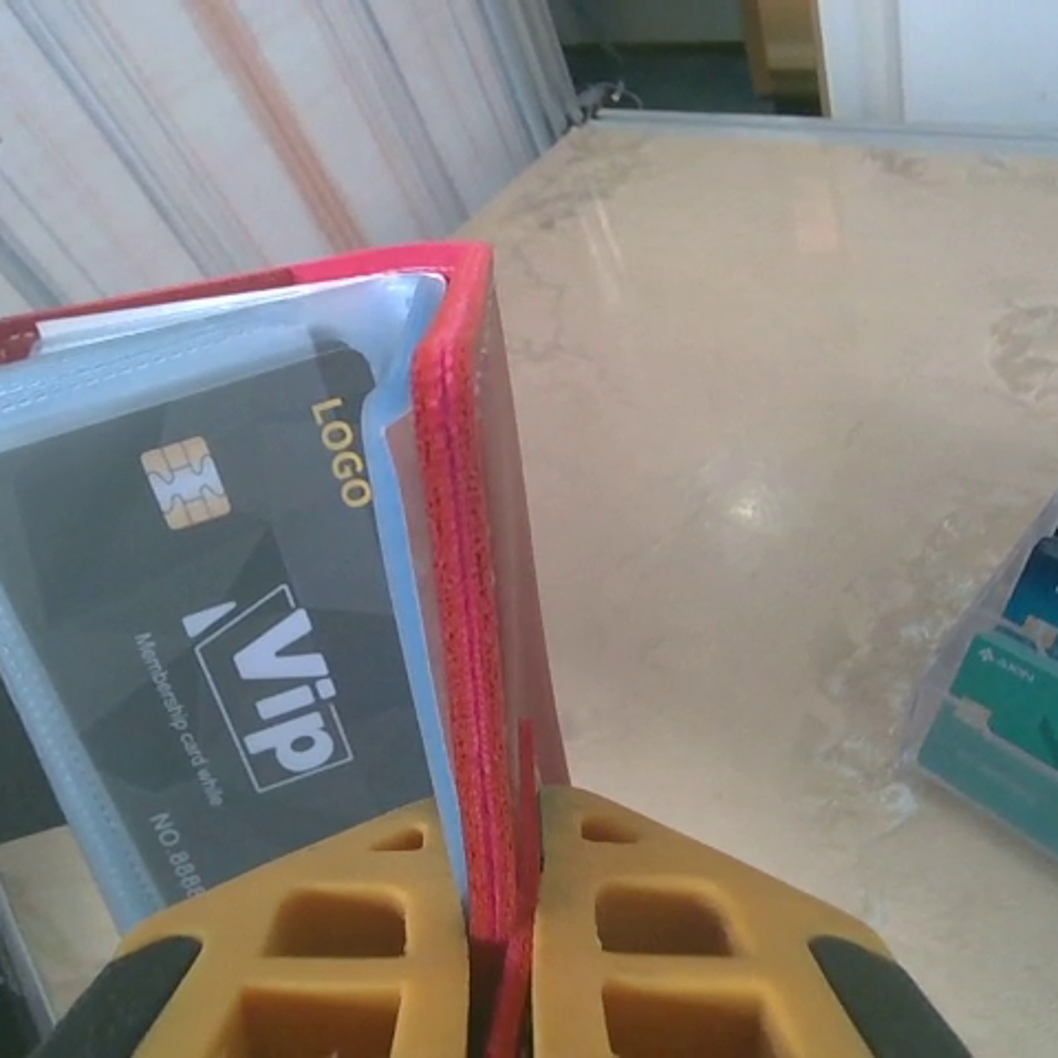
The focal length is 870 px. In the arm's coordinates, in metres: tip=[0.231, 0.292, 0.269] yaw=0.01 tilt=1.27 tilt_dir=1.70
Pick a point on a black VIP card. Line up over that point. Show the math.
Black VIP card: at (219, 640)
Going straight down, the gripper lands: below the image
Gap right in the image ≈ -0.038 m
Gap up in the image ≈ 0.029 m
Image right, in the arm's axes = (cos(yaw), sin(yaw)) = (cos(0.01), sin(0.01)) = (1.000, 0.010)
Image up, in the arm's axes = (-sin(yaw), cos(yaw)) = (-0.010, 1.000)
Move = gap right * image right + gap up * image up = -0.038 * (1.000, 0.010) + 0.029 * (-0.010, 1.000) = (-0.038, 0.029) m
Goal = tip + move = (0.231, 0.292) + (-0.038, 0.029) = (0.193, 0.321) m
Length of the move = sqrt((-0.038)^2 + 0.029^2) = 0.048 m
Lined up before the move (within 0.02 m)? 0.048 >= 0.02, so no
